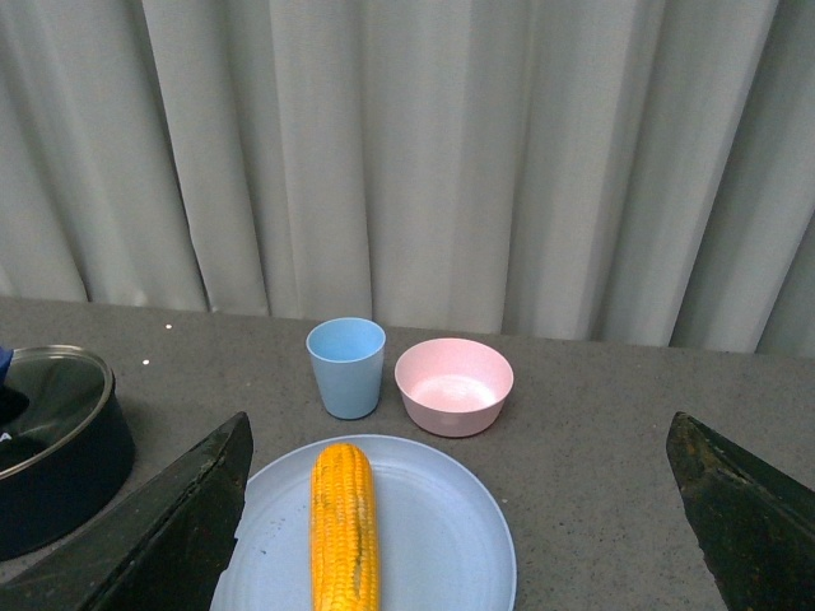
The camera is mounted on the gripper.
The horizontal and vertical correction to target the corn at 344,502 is 5.5 centimeters to the left and 23.3 centimeters down.
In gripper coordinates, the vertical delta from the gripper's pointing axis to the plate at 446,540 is 28.0 centimeters down.
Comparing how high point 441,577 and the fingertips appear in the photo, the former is lower.
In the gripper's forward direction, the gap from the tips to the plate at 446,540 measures 17.4 centimeters.
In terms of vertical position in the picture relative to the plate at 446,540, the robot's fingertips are further up.
